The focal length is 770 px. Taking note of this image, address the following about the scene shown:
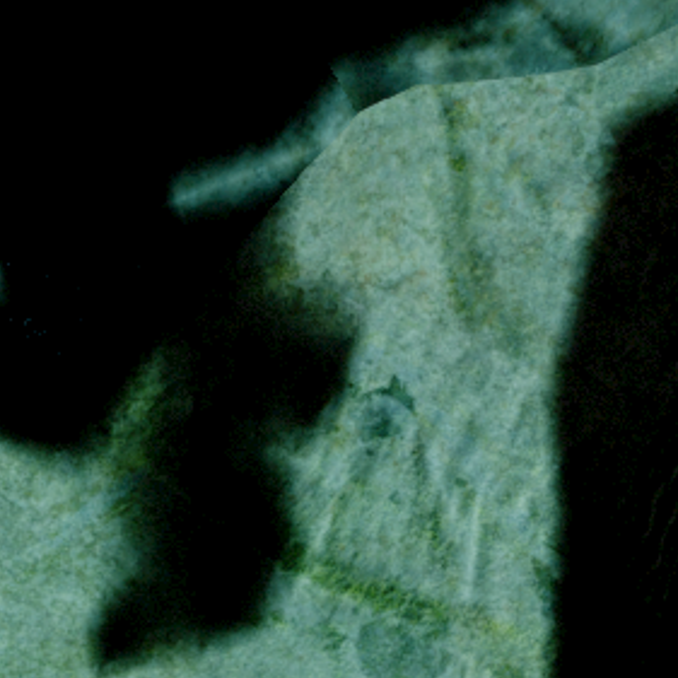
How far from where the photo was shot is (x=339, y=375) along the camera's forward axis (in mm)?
1322

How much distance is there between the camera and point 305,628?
1.25 metres

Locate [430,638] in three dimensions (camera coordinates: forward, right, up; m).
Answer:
(1.26, 0.16, -0.51)

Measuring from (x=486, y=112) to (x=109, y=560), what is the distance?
3.14 ft

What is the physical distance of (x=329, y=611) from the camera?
126cm

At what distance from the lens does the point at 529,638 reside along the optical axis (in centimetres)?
128

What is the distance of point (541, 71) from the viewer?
4.42 ft

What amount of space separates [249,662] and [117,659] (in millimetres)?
230

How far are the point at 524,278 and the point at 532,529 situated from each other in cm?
42

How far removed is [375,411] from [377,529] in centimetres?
20

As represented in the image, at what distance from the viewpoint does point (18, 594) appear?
1234 millimetres

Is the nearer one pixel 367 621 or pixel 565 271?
pixel 367 621

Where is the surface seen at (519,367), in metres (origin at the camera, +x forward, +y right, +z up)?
(1.33, 0.30, -0.06)

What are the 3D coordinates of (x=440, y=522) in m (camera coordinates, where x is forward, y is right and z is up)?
(1.30, 0.17, -0.32)

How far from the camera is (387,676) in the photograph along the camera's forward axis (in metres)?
1.25

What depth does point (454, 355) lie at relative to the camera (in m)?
1.33

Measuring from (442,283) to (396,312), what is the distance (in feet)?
0.29

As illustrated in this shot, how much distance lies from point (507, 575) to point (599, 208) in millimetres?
621

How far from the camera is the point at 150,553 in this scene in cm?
125
